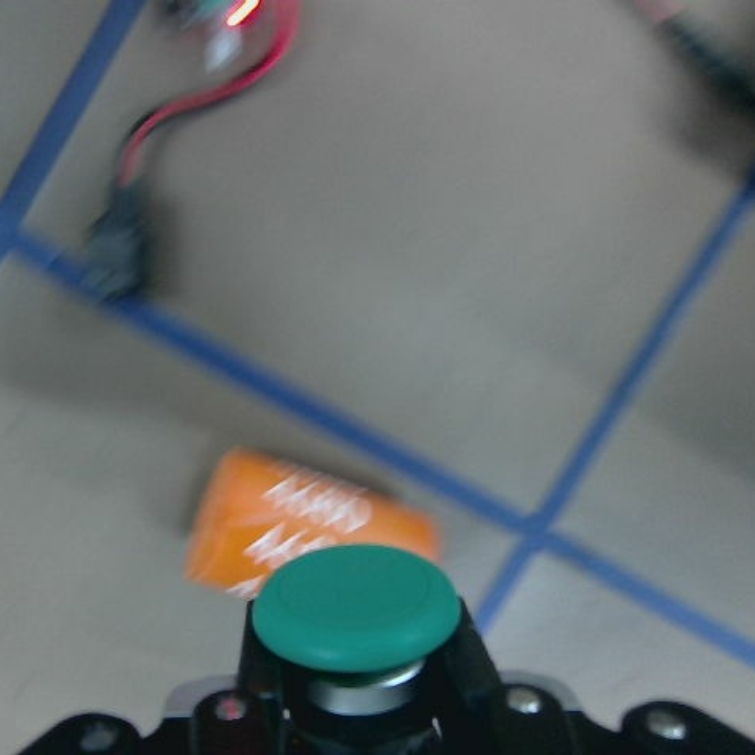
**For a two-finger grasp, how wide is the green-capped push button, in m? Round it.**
0.04

